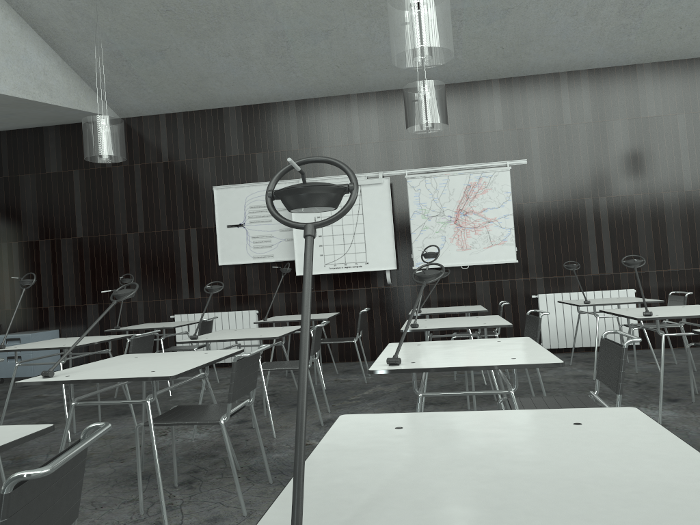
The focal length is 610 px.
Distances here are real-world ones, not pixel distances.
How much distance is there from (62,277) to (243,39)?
3.89 m

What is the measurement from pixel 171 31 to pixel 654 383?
5674 mm

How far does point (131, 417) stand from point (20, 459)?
111 cm

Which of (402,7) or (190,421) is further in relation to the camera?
(402,7)

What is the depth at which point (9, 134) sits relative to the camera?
8034 millimetres

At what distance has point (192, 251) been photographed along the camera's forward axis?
7.61m

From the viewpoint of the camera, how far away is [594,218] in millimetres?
6937

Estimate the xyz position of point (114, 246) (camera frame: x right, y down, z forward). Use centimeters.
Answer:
(-301, -21, 775)

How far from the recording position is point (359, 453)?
1179 mm

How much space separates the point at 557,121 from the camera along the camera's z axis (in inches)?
278

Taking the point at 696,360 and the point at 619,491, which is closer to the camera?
the point at 619,491

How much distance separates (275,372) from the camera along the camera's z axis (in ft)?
22.4

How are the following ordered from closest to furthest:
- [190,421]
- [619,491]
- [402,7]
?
1. [619,491]
2. [190,421]
3. [402,7]

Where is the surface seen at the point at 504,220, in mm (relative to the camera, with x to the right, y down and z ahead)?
(1771, -483, 6965)

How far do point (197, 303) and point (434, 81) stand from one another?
4152mm

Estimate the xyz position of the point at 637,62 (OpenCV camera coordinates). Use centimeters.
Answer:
(329, -229, 695)

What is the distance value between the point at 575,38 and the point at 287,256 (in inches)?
160

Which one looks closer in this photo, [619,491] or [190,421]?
[619,491]

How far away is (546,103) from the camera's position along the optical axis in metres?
7.09

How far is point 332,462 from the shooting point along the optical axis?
44.6 inches

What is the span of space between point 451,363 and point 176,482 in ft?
5.48

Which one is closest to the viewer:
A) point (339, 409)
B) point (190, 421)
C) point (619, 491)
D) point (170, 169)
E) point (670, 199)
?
point (619, 491)

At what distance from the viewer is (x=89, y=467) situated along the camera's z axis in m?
3.52
